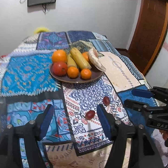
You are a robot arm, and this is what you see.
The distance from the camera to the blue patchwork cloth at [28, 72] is 25.4 cm.
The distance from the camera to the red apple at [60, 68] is 24.3 cm.
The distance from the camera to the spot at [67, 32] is 56.3 cm.
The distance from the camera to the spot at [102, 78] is 29.7 cm.
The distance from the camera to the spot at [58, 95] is 22.6 cm.
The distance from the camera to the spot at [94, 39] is 54.2 cm.
